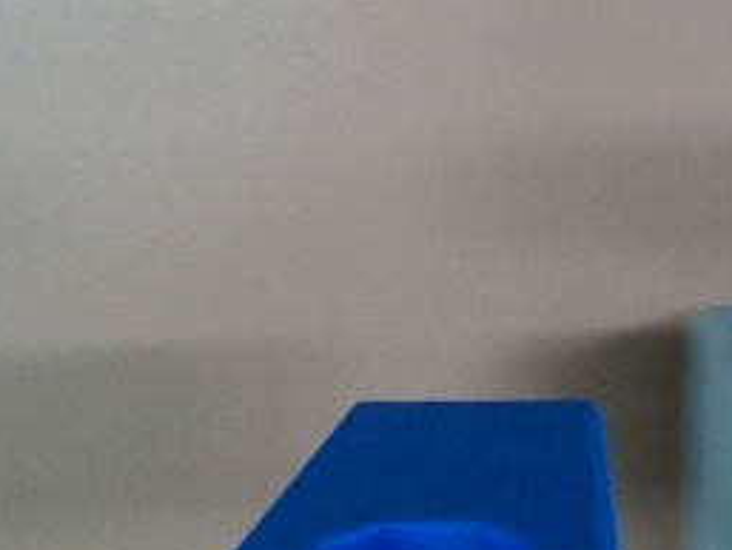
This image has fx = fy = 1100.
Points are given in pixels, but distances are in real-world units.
The distance of point (525, 138) from point (269, 349) is about 9.3 centimeters.
The z-distance from the camera to point (269, 349) is 31.6 centimeters.
Measured in 3D, the distance from point (52, 331) to point (422, 528) is 20.5 centimeters.
Out of point (422, 528) and point (52, 331), closest to the camera is point (422, 528).
Point (525, 138) is at a depth of 29.7 centimeters.
In this image, the depth of point (468, 209) is roughly 30.2 centimeters.
The z-distance from the camera to point (64, 212) is 31.2 centimeters.
